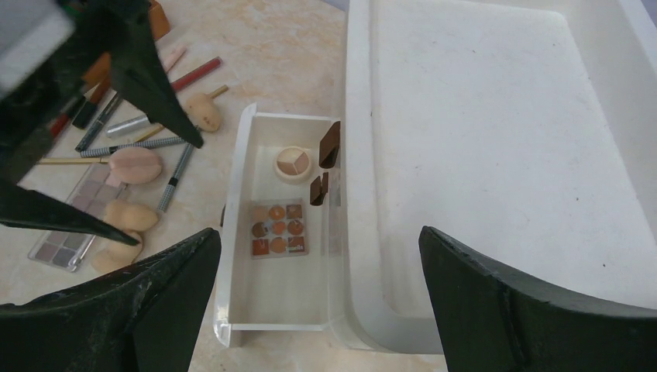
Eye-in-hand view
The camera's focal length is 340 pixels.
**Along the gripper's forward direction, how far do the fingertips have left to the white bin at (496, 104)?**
About 108mm.

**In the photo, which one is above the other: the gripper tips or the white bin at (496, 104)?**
In the photo, the white bin at (496, 104) is above the gripper tips.

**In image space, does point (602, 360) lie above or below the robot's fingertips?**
Point (602, 360) appears below the robot's fingertips in the photo.

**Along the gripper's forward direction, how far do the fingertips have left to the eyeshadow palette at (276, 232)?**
About 139mm.

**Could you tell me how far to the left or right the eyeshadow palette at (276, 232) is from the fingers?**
Looks like 58mm to the left.

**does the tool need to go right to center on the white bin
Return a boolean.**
True

